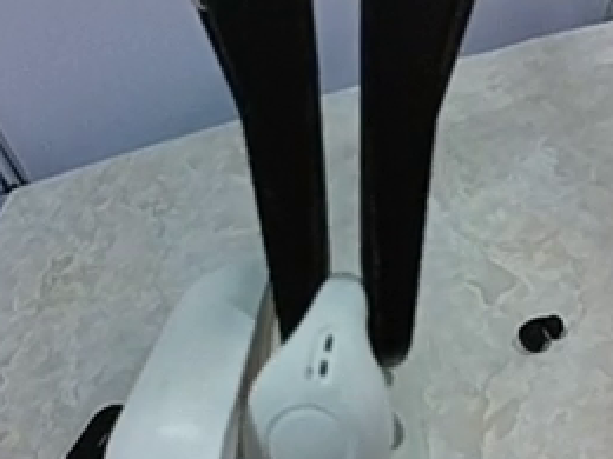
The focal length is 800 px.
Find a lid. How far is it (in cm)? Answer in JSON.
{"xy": [173, 450], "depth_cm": 7.8}
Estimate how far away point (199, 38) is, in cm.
83.4
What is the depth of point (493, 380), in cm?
44.5
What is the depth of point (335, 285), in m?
0.09
